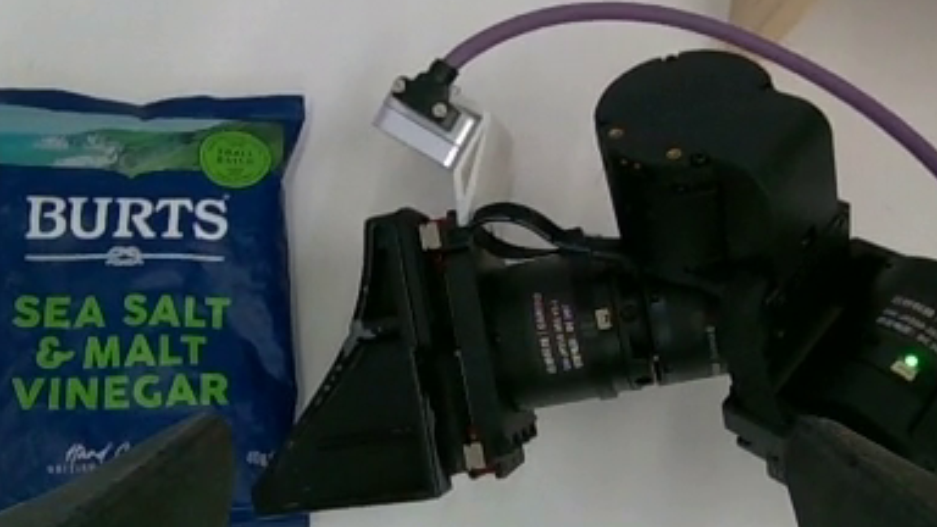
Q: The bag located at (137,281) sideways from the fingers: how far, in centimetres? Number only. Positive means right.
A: -15.8
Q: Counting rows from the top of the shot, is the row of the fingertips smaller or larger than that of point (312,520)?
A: smaller
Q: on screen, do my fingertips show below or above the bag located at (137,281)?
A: below
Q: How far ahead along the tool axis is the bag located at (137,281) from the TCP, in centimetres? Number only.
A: 17.7
